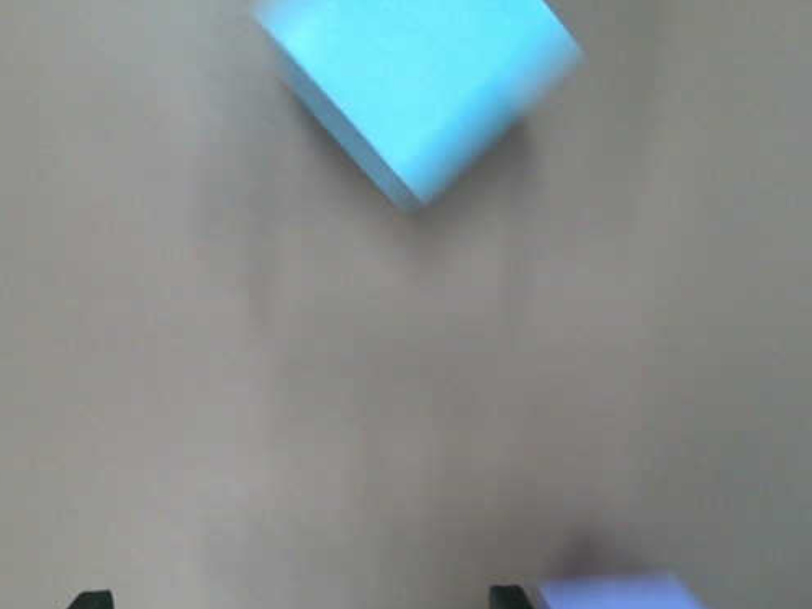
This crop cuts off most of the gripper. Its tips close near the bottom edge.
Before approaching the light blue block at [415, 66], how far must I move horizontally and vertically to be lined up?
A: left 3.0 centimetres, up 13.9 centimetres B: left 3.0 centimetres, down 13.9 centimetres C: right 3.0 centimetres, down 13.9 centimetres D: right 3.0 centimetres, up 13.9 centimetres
D
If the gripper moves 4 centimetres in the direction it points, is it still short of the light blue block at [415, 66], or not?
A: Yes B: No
B
